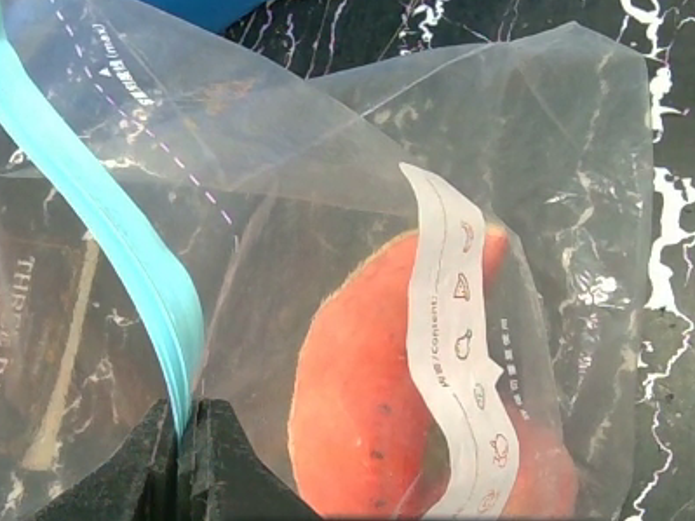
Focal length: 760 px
the surface at (655, 169) depth from viewpoint (cm):
36
deeper object, the surface at (105, 199) vs the surface at (229, 457):
surface at (105, 199)
sensor-to-surface at (338, 35) distance (cm):
43
straight-line distance the surface at (105, 199) to the surface at (655, 169) (cm):
29
